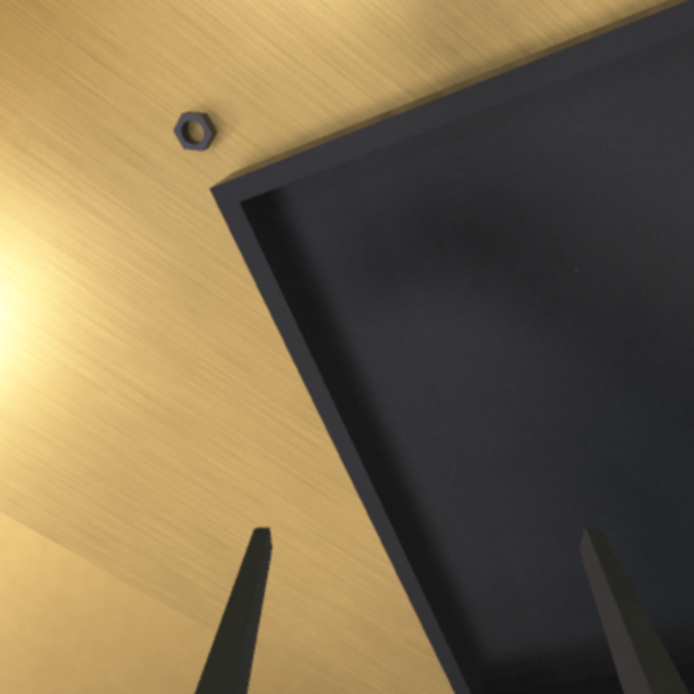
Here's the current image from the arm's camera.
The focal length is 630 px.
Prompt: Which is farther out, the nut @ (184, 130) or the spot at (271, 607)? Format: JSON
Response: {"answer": "spot at (271, 607)"}

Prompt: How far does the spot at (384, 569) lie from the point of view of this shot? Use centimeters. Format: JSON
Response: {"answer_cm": 24.7}

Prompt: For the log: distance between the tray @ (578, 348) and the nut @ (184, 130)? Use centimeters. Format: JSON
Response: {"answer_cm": 13.2}

